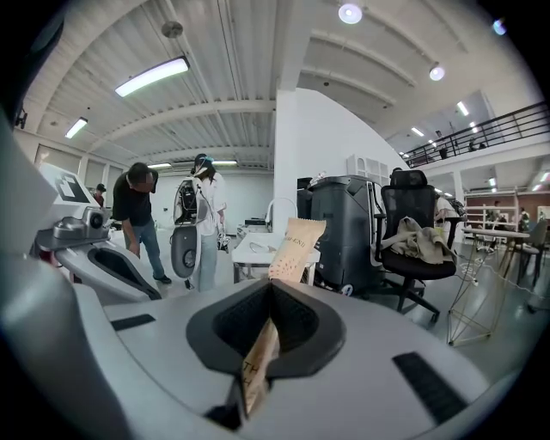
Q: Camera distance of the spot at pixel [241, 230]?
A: 65.3 in
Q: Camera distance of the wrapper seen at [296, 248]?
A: 4.9 in
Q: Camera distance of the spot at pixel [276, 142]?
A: 53.2 in
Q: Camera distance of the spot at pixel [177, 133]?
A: 96.5 in
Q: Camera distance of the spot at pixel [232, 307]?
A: 2.5 in
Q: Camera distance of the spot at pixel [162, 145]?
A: 111.2 in
